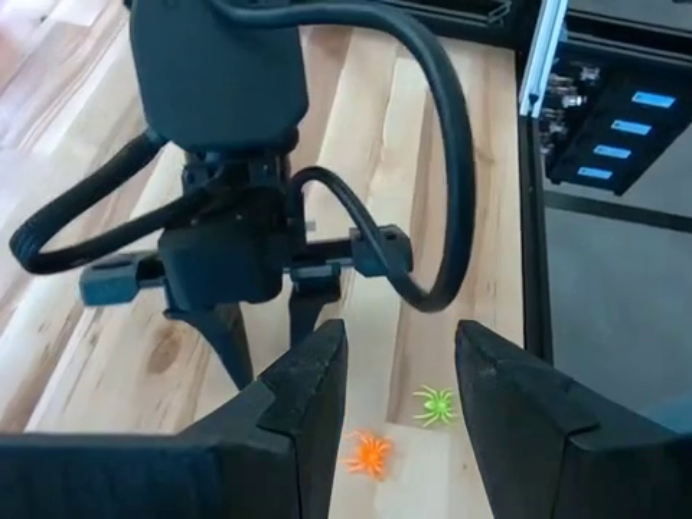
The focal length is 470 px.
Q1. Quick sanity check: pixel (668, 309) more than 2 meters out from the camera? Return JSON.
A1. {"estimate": false}

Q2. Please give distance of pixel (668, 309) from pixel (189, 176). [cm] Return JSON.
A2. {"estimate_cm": 147.8}

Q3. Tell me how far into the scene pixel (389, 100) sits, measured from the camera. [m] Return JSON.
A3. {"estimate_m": 0.462}

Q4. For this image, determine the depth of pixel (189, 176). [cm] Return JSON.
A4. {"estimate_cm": 23.8}

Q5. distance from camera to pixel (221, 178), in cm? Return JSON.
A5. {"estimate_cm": 23.3}

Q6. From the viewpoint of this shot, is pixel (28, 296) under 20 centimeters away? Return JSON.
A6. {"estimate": false}

